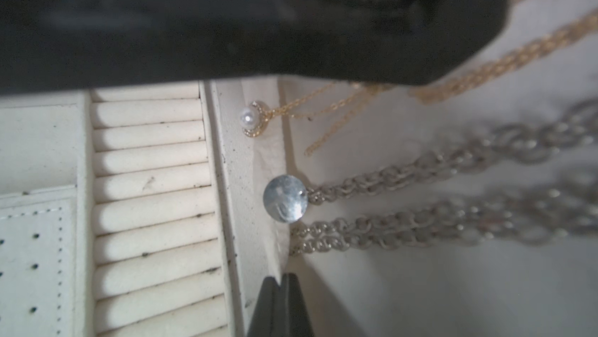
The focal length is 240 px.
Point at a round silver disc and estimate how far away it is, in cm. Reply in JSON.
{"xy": [284, 191], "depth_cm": 9.4}
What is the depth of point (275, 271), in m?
0.091
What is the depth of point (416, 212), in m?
0.067
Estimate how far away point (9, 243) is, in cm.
16.1
